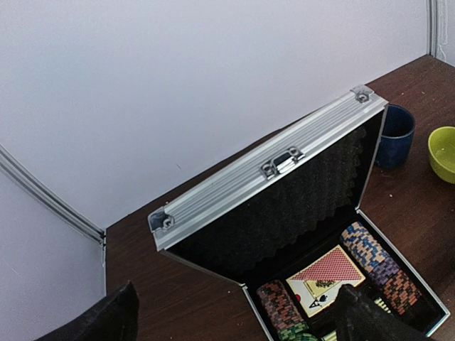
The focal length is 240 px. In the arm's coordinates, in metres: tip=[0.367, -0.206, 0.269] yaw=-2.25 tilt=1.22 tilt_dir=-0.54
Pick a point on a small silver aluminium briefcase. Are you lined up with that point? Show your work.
Small silver aluminium briefcase: pixel (253, 224)
Going straight down, the gripper lands at: (304, 339)
Gap right in the picture ≈ -0.016 m
Gap up in the picture ≈ 0.096 m
Picture right, in the arm's axes = (cos(yaw), sin(yaw)) = (cos(-2.25), sin(-2.25)) = (-0.628, -0.778)
Picture up, in the arm's axes = (-sin(yaw), cos(yaw)) = (0.778, -0.628)
Move = gap right * picture right + gap up * picture up = -0.016 * (-0.628, -0.778) + 0.096 * (0.778, -0.628) = (0.085, -0.048) m
Target = tip + move = (0.367, -0.206) + (0.085, -0.048) = (0.452, -0.254) m
Length of the move = sqrt(0.085^2 + (-0.048)^2) = 0.098 m
Lined up (within 0.02 m)? 0.098 >= 0.02, so no
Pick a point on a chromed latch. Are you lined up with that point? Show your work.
Chromed latch: pixel (288, 159)
Going straight down, the gripper lands at: (304, 339)
Gap right in the picture ≈ 0.032 m, after correcting for the viewing angle (in raw pixels, the point is left of the landing spot)
Gap up in the picture ≈ 0.088 m
Picture right, in the arm's axes = (cos(yaw), sin(yaw)) = (cos(-2.25), sin(-2.25)) = (-0.628, -0.778)
Picture up, in the arm's axes = (-sin(yaw), cos(yaw)) = (0.778, -0.628)
Move = gap right * picture right + gap up * picture up = 0.032 * (-0.628, -0.778) + 0.088 * (0.778, -0.628) = (0.048, -0.080) m
Target = tip + move = (0.367, -0.206) + (0.048, -0.080) = (0.415, -0.286) m
Length of the move = sqrt(0.048^2 + (-0.080)^2) = 0.093 m
Lined up (within 0.02 m)? 0.093 >= 0.02, so no
